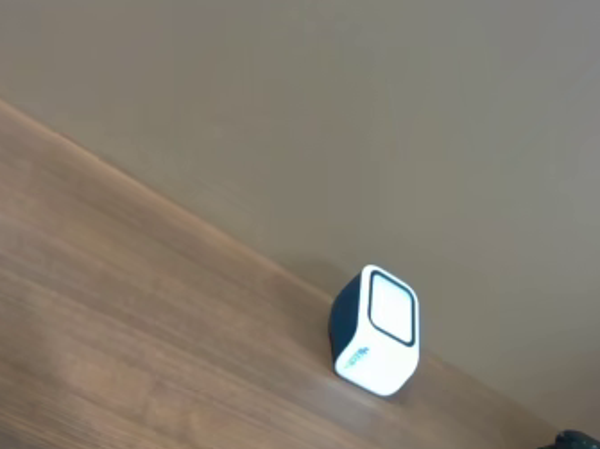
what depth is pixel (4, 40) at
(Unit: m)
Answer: roughly 0.595 metres
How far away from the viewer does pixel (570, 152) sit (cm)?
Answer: roughly 67.2 centimetres
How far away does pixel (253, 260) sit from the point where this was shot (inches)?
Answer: roughly 27.6 inches
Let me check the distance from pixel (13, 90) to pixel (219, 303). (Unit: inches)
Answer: roughly 12.7 inches
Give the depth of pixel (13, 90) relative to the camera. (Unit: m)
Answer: roughly 0.620 metres
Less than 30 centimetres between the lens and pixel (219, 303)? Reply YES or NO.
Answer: NO
